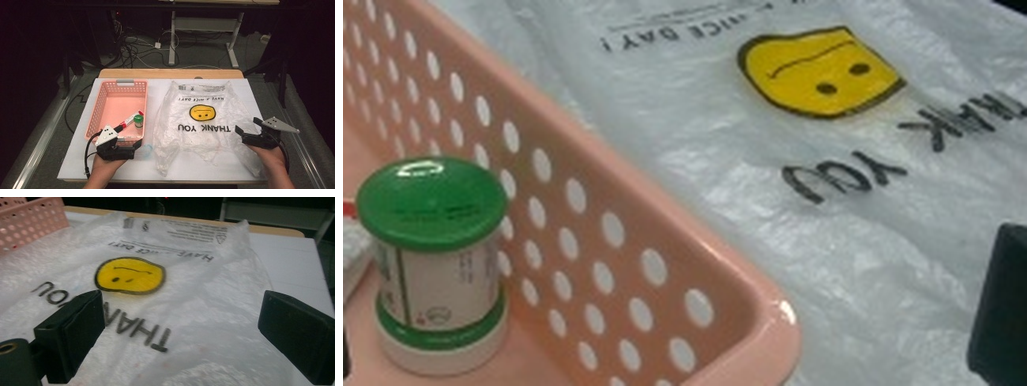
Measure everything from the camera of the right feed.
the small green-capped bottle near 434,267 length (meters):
0.065
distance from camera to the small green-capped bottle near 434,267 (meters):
0.168
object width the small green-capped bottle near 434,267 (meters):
0.032
